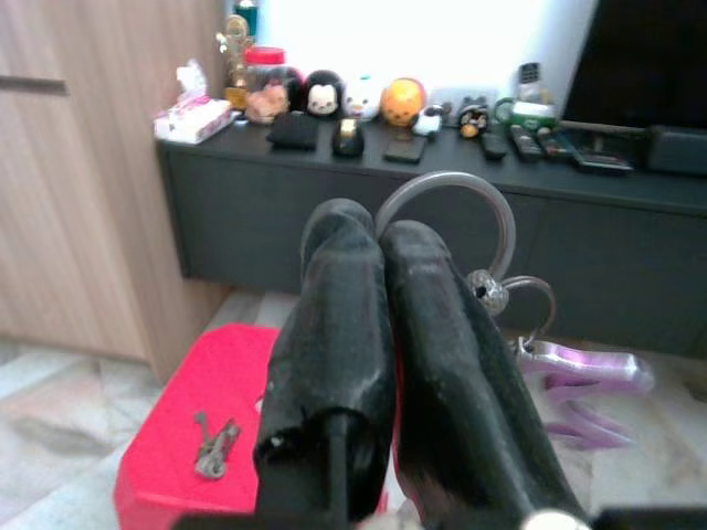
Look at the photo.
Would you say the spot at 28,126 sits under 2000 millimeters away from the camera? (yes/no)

yes

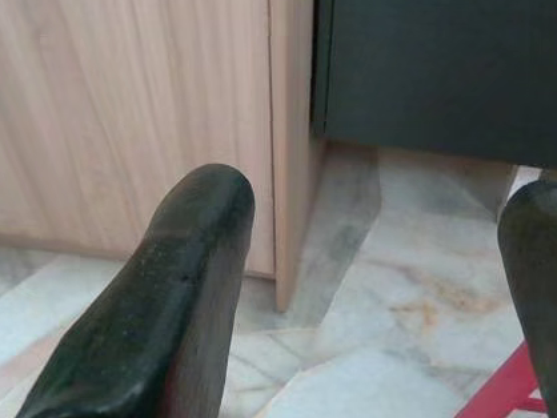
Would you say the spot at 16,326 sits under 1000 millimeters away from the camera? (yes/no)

yes

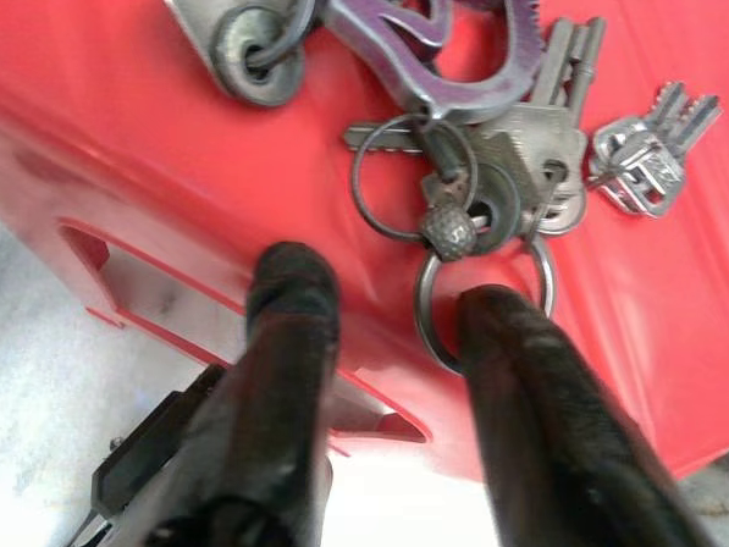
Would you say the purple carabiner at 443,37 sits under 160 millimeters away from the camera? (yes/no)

yes

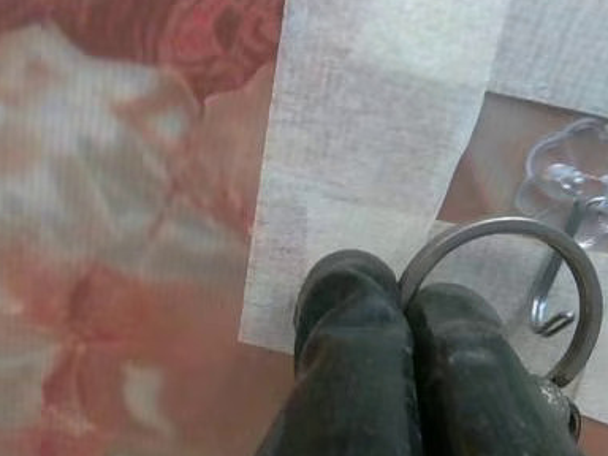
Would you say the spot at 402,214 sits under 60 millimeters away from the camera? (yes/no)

no

